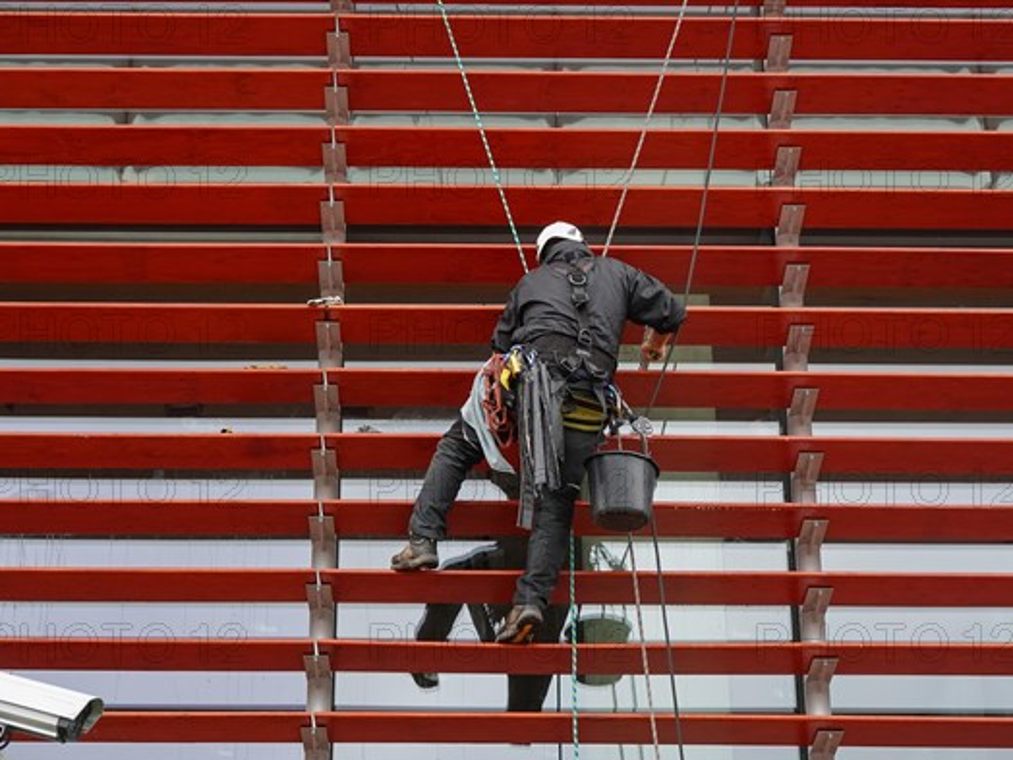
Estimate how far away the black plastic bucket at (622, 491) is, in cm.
1303.1
